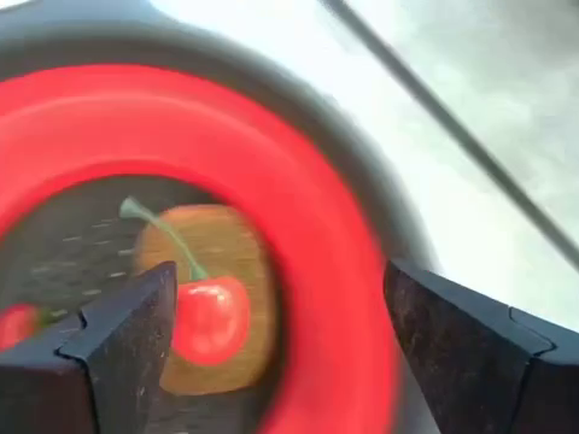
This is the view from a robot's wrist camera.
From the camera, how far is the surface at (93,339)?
around 63 mm
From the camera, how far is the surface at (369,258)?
around 148 mm
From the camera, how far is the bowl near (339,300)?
around 155 mm
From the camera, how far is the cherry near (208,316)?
around 130 mm
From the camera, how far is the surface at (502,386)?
around 67 mm
